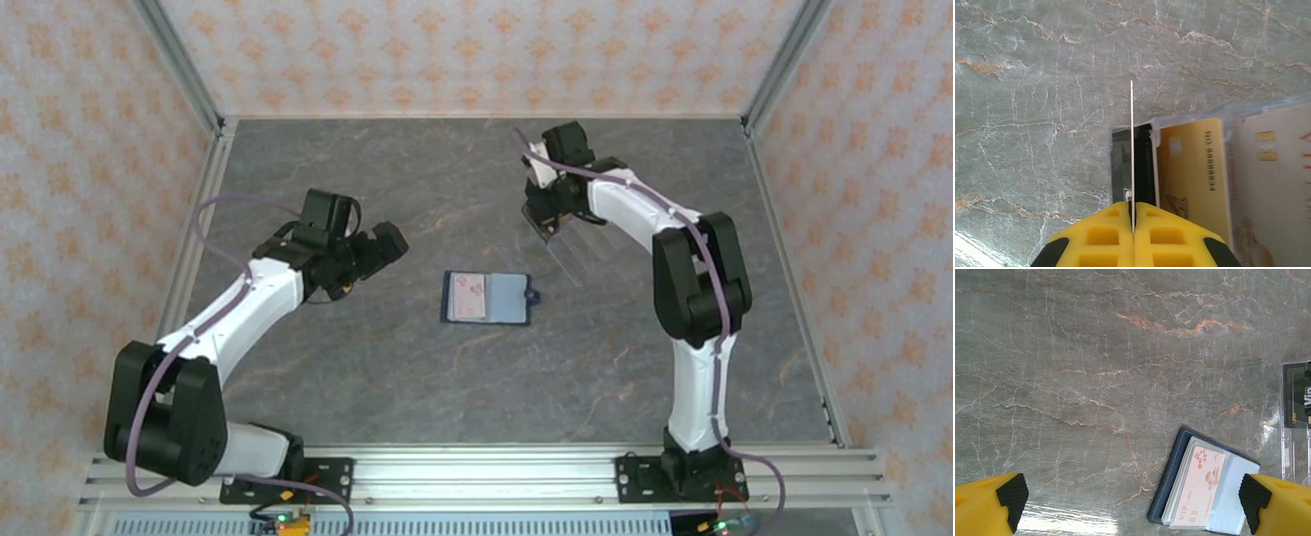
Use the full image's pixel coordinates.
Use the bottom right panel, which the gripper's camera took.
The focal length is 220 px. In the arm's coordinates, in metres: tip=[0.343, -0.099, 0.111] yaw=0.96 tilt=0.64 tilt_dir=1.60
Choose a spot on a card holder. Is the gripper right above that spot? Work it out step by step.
Card holder: at (1166, 489)
Going straight down, the gripper lands at: (1072, 436)
Gap right in the picture: about 0.094 m
Gap up in the picture: about -0.067 m
Picture right, in the arm's axes = (cos(yaw), sin(yaw)) = (cos(0.96), sin(0.96)) = (0.574, 0.819)
Picture up, in the arm's axes = (-sin(yaw), cos(yaw)) = (-0.819, 0.574)
Move = gap right * picture right + gap up * picture up = 0.094 * (0.574, 0.819) + (-0.067) * (-0.819, 0.574) = (0.109, 0.039) m
New position = tip + move = (0.343, -0.099) + (0.109, 0.039) = (0.452, -0.060) m
Distance to move = sqrt(0.109^2 + 0.039^2) = 0.116 m
Lined up (within 0.02 m)? 0.116 >= 0.02, so no
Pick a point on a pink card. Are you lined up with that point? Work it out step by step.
Pink card: at (1199, 492)
Going straight down, the gripper lands at: (1072, 436)
Gap right in the picture: about 0.135 m
Gap up in the picture: about -0.079 m
Picture right, in the arm's axes = (cos(yaw), sin(yaw)) = (cos(0.96), sin(0.96)) = (0.574, 0.819)
Picture up, in the arm's axes = (-sin(yaw), cos(yaw)) = (-0.819, 0.574)
Move = gap right * picture right + gap up * picture up = 0.135 * (0.574, 0.819) + (-0.079) * (-0.819, 0.574) = (0.142, 0.065) m
New position = tip + move = (0.343, -0.099) + (0.142, 0.065) = (0.485, -0.034) m
Distance to move = sqrt(0.142^2 + 0.065^2) = 0.156 m
Lined up (within 0.02 m)? 0.156 >= 0.02, so no
